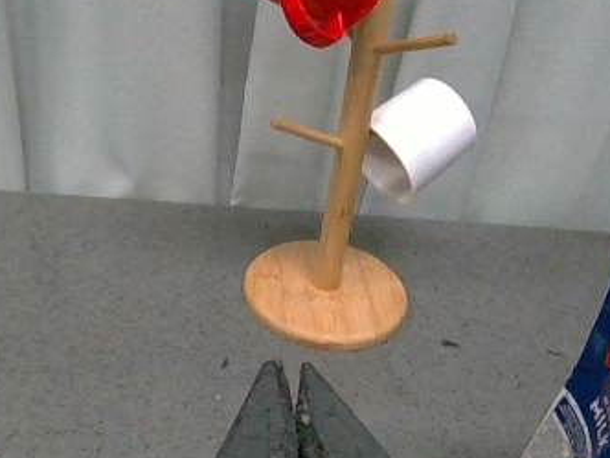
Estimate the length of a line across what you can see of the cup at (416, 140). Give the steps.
Physical span ~ 6.2 cm
Endpoints: (384, 103), (442, 170)
Span in the image = sqrt((442 - 384)**2 + (170 - 103)**2) = 89 px
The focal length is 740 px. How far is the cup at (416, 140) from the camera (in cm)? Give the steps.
Distance = focal length * physical span / span in the image = 740 * 6.2 / 89 = 51.6 cm
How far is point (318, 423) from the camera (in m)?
0.085
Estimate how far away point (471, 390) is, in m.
0.516
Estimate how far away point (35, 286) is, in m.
0.587
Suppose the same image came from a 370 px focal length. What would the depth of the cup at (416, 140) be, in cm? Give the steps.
Distance = focal length * physical span / span in the image = 370 * 6.2 / 89 = 25.8 cm
